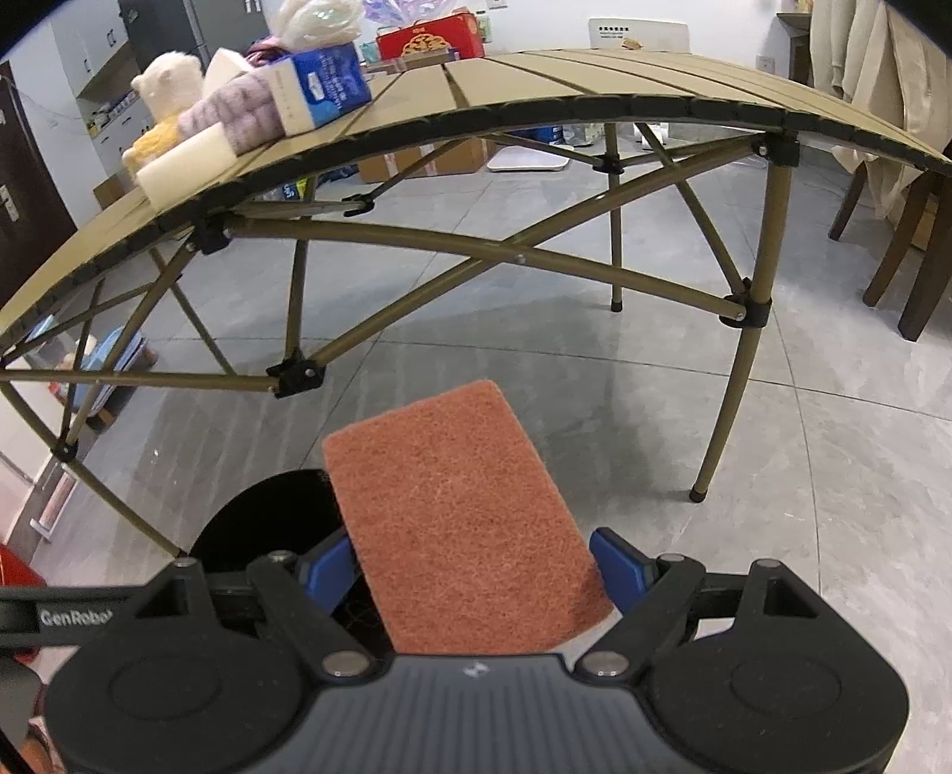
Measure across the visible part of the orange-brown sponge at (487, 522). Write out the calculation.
Physical size ~ 6.3 cm
Opposite edges: (363, 571), (560, 495)
Size in the image = sqrt((560 - 363)**2 + (571 - 495)**2) = 211 px
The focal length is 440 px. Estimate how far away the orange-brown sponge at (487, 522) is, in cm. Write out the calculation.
Depth = focal length * physical size / size in the image = 440 * 6.3 / 211 = 13.1 cm
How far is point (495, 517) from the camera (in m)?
0.129
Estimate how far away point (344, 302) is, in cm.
102.3
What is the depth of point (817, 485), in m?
0.524
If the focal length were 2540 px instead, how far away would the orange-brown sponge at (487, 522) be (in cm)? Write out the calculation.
Depth = focal length * physical size / size in the image = 2540 * 6.3 / 211 = 75.8 cm
